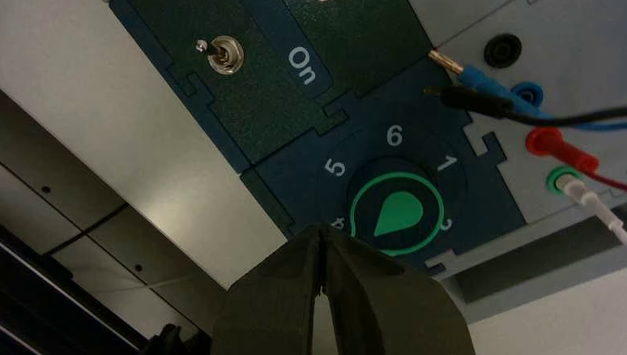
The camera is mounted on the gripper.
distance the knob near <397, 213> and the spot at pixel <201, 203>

187 mm.

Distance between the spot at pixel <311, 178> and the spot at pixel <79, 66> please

210 mm.

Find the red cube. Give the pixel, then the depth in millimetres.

I can't answer that: there isn't a red cube in the photo.

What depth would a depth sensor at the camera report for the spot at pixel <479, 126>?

158 mm.

